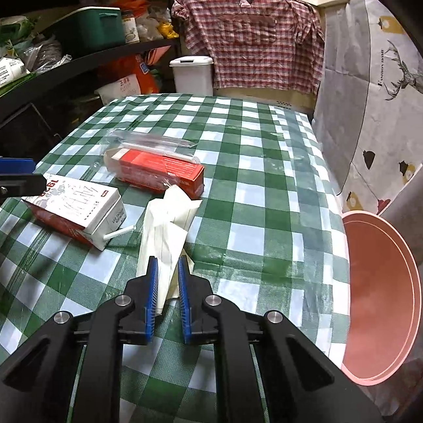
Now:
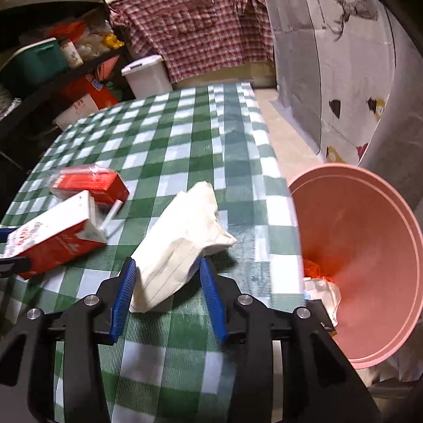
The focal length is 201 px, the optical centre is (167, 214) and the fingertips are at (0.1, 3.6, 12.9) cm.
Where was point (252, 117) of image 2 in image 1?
[314, 150]
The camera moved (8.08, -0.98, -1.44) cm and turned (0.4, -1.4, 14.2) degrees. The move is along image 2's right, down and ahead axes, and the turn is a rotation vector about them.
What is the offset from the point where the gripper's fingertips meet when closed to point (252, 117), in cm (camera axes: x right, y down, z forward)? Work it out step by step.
Match in image 1: (314, 150)
Lens distortion: too large to triangulate
Estimated depth ≈ 25.4 cm
Right of the camera ≈ 12.7 cm
Down from the camera ≈ -14.4 cm
Offset = (right, down, depth) − fingertips = (12.7, -14.4, 25.4) − (0.1, 3.6, 12.9) = (12.6, -18.0, 12.5) cm
If I closed now, would that point be between the fingertips? no
